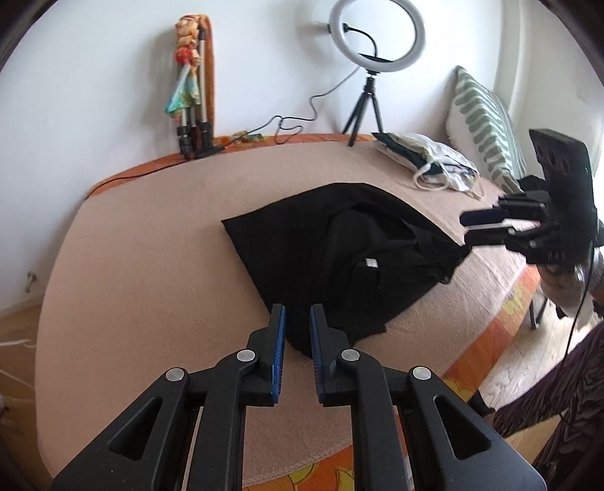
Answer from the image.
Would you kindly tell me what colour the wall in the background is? The wall is white.
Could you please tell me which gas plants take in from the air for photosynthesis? Carbon dioxide
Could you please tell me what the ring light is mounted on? The ring light is on a small black tripod.
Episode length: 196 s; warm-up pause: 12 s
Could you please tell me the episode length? 196 s
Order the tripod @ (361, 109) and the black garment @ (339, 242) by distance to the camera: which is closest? The black garment
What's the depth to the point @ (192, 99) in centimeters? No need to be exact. Approx. 36 cm
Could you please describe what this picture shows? A black garment lies on a beige cover in front of a gripper's two jaws, with a ring light on a tripod, a striped cushion and some folded cloth behind it, and another gripper-like device on the right.
